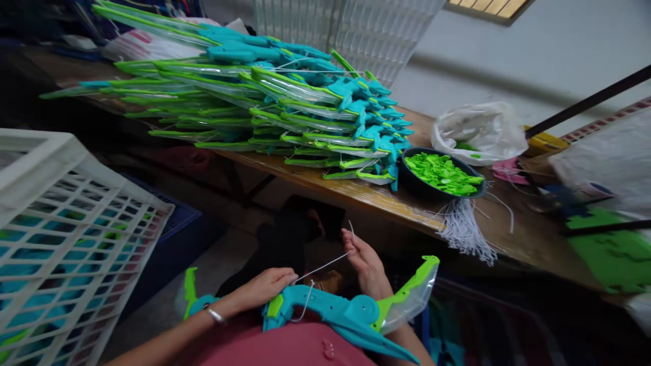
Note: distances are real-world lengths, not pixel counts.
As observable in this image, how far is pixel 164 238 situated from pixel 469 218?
1.04m

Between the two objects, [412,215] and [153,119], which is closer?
[412,215]

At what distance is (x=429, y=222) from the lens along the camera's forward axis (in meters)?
0.47

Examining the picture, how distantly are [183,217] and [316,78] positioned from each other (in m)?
0.83

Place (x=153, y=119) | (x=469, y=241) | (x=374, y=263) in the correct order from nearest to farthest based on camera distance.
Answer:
(x=374, y=263) → (x=469, y=241) → (x=153, y=119)

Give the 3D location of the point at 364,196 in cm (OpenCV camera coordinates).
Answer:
(14.0, 5.5, 49.1)

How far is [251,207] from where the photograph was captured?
109.3 centimetres

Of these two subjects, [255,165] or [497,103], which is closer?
[255,165]

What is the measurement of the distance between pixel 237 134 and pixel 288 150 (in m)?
0.17

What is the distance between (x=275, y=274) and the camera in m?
0.33

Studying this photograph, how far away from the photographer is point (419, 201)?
53.8 centimetres

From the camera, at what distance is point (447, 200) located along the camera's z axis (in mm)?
566

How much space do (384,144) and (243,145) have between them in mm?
413

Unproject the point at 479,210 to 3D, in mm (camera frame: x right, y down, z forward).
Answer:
(562, 123, 560)

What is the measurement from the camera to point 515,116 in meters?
0.61

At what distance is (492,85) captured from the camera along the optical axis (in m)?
1.45

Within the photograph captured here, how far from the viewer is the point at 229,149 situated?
1.508ft

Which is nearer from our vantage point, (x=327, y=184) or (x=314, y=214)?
(x=327, y=184)

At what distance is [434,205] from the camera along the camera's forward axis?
1.779ft

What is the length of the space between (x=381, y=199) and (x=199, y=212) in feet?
2.31

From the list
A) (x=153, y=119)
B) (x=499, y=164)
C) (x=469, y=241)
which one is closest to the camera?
(x=469, y=241)

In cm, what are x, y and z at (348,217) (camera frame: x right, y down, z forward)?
(22.6, 33.9, 119.5)

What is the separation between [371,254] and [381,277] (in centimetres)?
6.0
